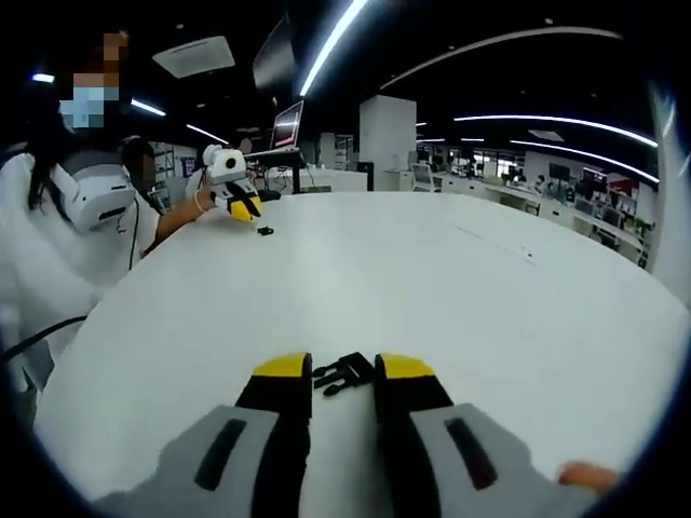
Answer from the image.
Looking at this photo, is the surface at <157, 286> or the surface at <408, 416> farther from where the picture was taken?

The surface at <157, 286>.

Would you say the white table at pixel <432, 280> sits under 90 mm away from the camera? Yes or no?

No.

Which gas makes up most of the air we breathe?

Nitrogen

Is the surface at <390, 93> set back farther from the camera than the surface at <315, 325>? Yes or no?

Yes.

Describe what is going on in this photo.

A gripper with yellow tips is at a black plastic buckle piece on a large white surface. On the left, a person in white has a hand by a similar device near another small black object. Behind them is an office with desks, screens and long strip lights on a dark ceiling.

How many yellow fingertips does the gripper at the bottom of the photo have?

Two yellow fingertips

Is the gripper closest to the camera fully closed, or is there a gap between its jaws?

There is a gap between its jaws, with a small black buckle piece in it.

